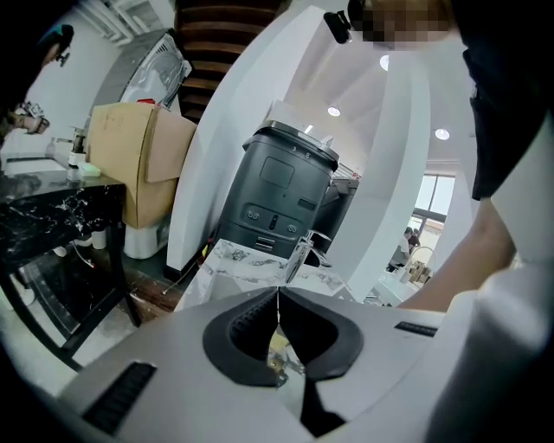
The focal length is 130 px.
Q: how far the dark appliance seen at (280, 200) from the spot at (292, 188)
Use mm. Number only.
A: 91
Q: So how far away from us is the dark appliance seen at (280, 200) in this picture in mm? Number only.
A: 676
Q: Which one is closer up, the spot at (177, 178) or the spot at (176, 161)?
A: spot at (176, 161)
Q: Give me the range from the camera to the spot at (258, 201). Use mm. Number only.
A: 664
